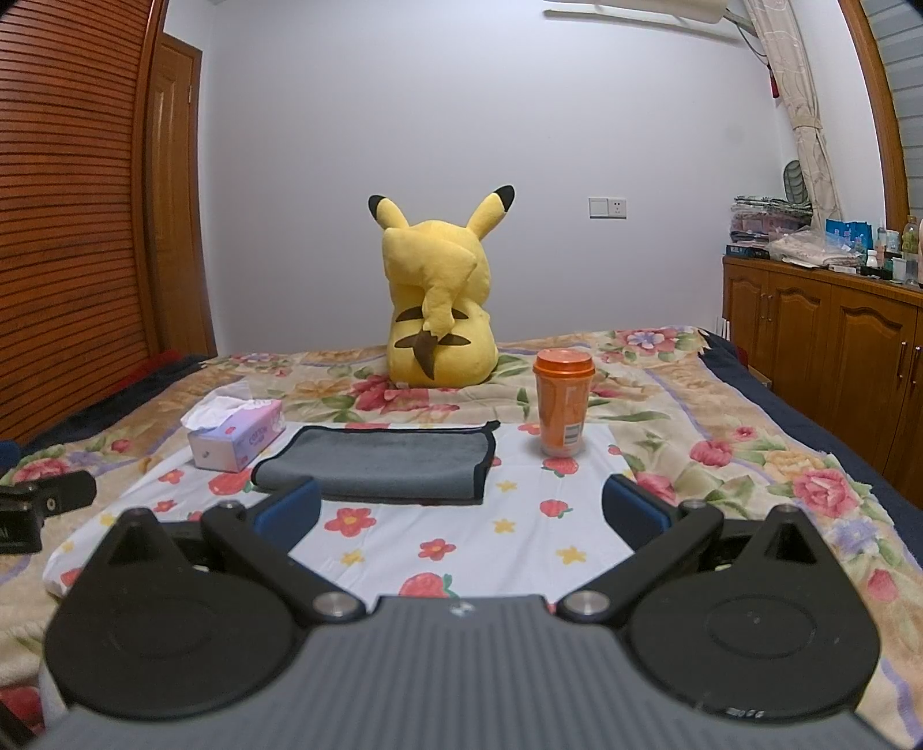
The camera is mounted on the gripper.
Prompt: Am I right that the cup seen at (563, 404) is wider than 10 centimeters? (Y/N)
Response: N.

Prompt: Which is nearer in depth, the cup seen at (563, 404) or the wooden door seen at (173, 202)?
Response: The cup.

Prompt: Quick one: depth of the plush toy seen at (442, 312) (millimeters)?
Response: 837 millimeters.

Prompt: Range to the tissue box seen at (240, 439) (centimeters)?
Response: 54.6 centimeters.

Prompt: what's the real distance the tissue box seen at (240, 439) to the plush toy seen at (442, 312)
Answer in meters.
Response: 0.456 meters.

